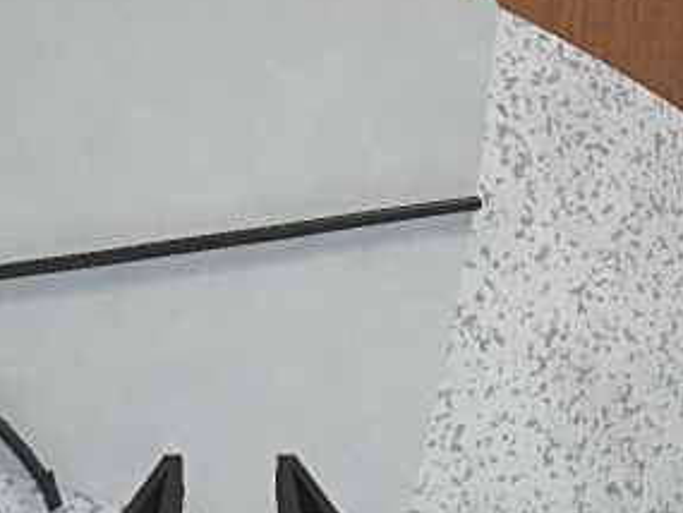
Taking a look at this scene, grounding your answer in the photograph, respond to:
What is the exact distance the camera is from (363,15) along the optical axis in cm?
31.0

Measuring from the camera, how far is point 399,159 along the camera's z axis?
0.31m

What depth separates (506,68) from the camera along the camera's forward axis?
0.33 m

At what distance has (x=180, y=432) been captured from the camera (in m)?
0.27

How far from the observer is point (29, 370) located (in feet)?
0.82

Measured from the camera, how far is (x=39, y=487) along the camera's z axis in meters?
0.24

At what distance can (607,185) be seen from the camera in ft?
1.12
